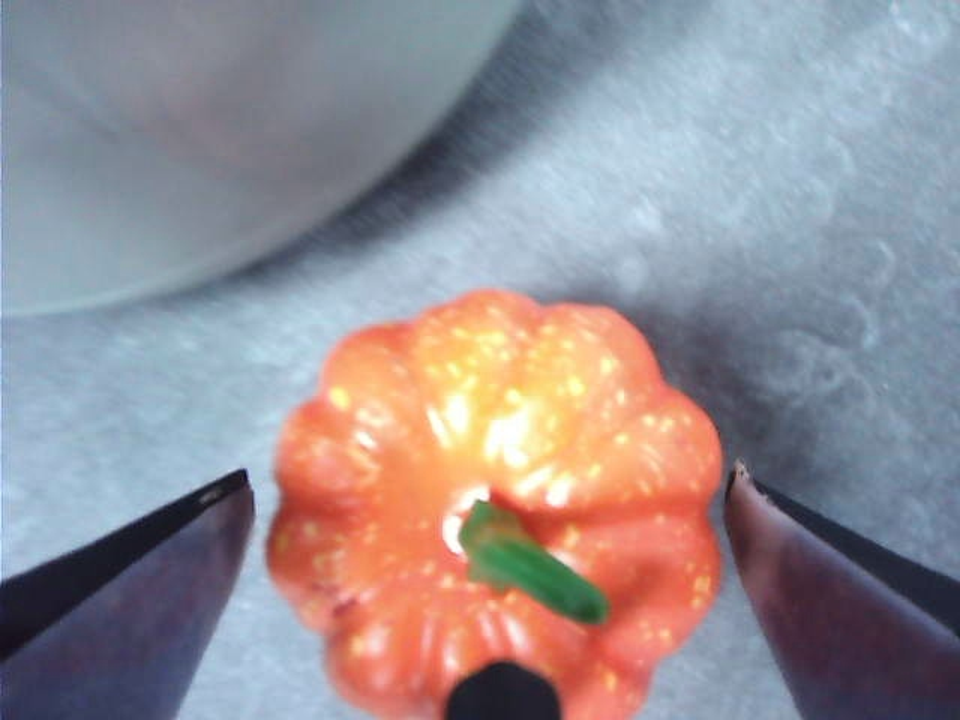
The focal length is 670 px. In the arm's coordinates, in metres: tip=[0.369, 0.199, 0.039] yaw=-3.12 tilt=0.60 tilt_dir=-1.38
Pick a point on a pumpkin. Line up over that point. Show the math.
Pumpkin: pixel (495, 450)
Spot straight below the gripper: (491, 488)
Offset right in the image ≈ 0.004 m
Offset up in the image ≈ 0.005 m
Image right, in the arm's axes = (cos(yaw), sin(yaw)) = (cos(-3.12), sin(-3.12)) = (-1.000, -0.022)
Image up, in the arm's axes = (-sin(yaw), cos(yaw)) = (0.022, -1.000)
Move = offset right × image right + offset up × image up = 0.004 × (-1.000, -0.022) + 0.005 × (0.022, -1.000) = (-0.004, -0.005) m
Target = tip + move = (0.369, 0.199) + (-0.004, -0.005) = (0.365, 0.194) m
Distance to move = √((-0.004)² + (-0.005)²) = 0.006 m
Lined up already (within 0.02 m)? 0.006 < 0.02, so yes
